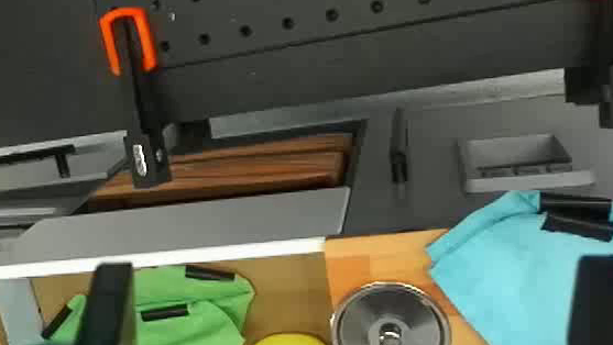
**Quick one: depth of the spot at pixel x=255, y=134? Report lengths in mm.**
1311 mm

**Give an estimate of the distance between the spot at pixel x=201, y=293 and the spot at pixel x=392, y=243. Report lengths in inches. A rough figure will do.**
9 in

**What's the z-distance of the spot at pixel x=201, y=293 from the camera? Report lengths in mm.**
815 mm

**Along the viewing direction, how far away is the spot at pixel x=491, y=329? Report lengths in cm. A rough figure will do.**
67 cm

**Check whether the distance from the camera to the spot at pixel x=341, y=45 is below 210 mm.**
no

